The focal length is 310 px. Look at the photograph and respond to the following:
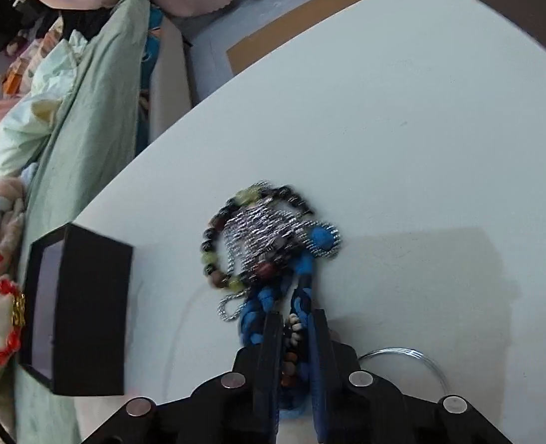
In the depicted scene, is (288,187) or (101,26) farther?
(101,26)

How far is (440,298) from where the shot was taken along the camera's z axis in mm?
104

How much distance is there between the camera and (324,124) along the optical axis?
0.16m

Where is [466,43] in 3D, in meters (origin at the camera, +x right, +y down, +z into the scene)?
(0.107, -0.105, 0.128)

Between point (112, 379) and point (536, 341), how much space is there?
9.62 inches

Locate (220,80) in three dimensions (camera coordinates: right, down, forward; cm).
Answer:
(-20.3, -53.2, 106.1)

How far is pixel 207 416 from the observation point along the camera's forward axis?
62mm

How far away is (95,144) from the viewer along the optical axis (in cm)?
44.1

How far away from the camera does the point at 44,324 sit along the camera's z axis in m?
0.21

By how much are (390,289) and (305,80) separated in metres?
0.14

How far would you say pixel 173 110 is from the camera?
0.77m

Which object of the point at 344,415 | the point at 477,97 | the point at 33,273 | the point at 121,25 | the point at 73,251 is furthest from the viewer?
the point at 121,25

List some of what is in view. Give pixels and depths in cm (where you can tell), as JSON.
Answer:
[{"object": "thin wire ring", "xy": [407, 356]}, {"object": "black box", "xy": [89, 313], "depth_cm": 17.4}, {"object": "dark bead bracelet", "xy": [237, 244]}, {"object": "blue cord necklace", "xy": [303, 268]}]

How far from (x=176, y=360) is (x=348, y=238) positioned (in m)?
0.12

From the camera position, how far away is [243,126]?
197 mm

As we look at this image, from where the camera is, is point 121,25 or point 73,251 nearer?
point 73,251

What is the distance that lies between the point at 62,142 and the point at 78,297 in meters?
0.49

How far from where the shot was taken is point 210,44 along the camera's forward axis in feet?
4.06
